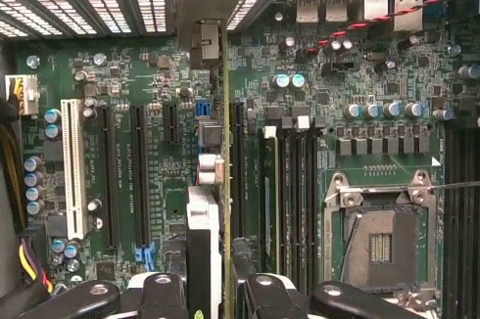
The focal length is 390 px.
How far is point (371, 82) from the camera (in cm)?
24.9
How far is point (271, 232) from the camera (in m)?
0.25
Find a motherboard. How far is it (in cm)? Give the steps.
Pixel: (335, 172)
Edges: (24, 159), (446, 162)
Span in the image = √((446 - 24)² + (162 - 159)²) = 422 px
True span ≈ 27.3 cm
Depth = focal length × true span / span in the image = 390 × 27.3 / 422 = 25.2 cm
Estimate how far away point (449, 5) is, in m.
0.24
